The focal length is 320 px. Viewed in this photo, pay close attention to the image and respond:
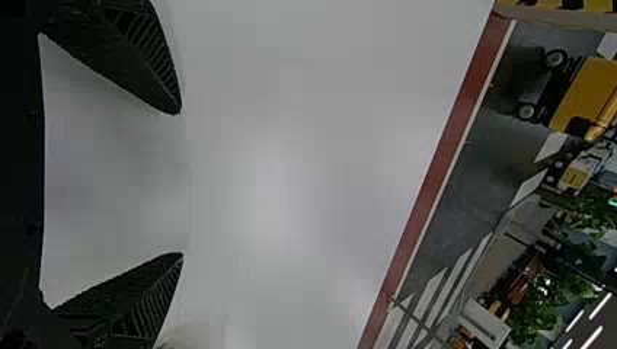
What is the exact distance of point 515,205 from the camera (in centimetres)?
563.6

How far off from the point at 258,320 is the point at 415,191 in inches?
10.80

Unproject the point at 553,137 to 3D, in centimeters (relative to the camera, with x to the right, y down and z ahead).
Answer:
(415.1, -60.6, 528.2)

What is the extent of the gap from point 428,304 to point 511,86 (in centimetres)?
322.2

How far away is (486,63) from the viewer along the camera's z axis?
7.752 feet

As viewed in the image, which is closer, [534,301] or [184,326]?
[184,326]

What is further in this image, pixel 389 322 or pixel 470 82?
pixel 389 322

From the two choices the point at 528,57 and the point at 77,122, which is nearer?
the point at 77,122

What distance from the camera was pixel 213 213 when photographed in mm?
230

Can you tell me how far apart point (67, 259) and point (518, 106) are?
401.3cm

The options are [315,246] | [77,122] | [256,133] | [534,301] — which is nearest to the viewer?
[77,122]

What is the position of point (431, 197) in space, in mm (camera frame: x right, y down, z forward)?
(1097, 214, 2809)

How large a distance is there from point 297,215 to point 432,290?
4.74m

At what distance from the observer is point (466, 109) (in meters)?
2.48

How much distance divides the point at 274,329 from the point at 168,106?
29.9 cm

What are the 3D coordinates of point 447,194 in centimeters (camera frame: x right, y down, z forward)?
(135.4, 20.5, 306.4)

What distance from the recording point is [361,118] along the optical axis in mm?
294

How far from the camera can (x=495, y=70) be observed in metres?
2.52

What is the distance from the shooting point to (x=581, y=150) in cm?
690.1

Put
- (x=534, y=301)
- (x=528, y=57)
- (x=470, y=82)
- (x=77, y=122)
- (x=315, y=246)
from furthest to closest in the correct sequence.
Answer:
(x=534, y=301)
(x=528, y=57)
(x=470, y=82)
(x=315, y=246)
(x=77, y=122)

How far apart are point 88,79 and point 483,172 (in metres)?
3.96

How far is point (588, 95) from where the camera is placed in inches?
114.05

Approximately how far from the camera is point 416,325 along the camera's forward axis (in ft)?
15.86
